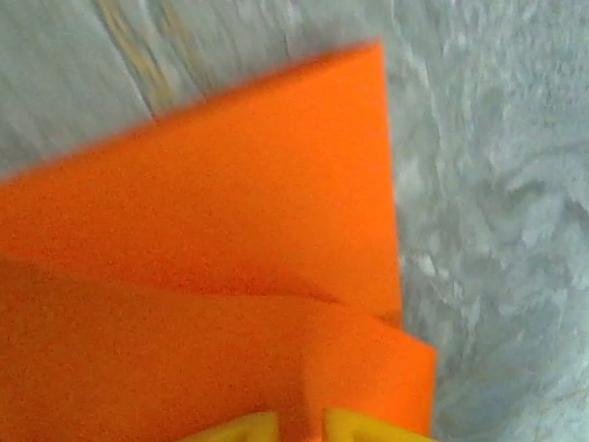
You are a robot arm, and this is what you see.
From the viewpoint of this photo, the surface at (329, 104) is 8.0 cm away.
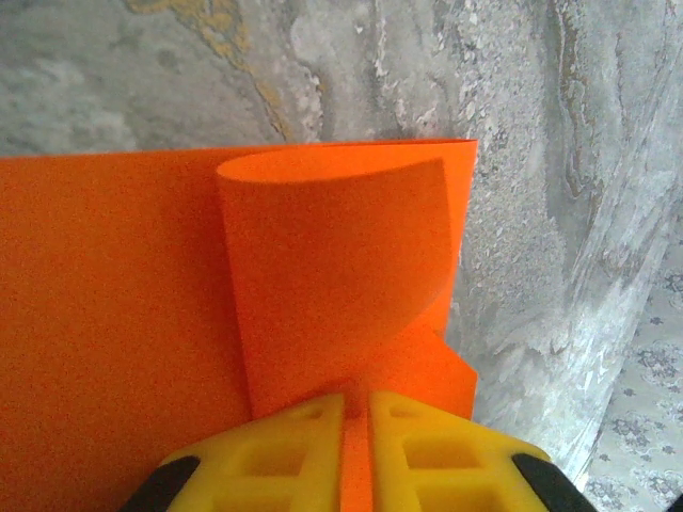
From the viewpoint of this photo, the surface at (495, 371) is 16.9 cm away.
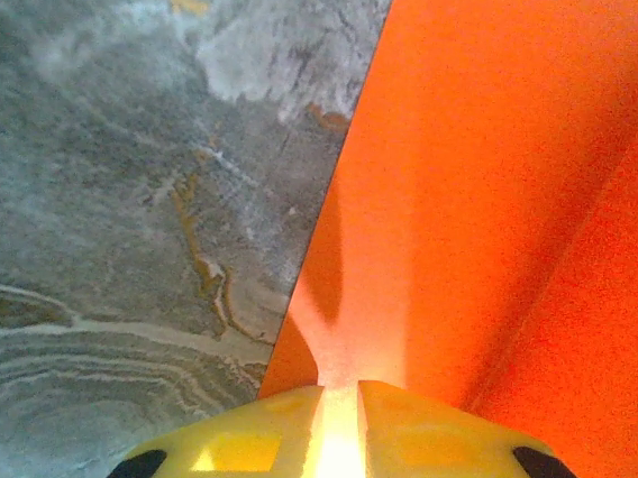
From the viewpoint of this photo, the surface at (609, 106) is 8.7 cm away.
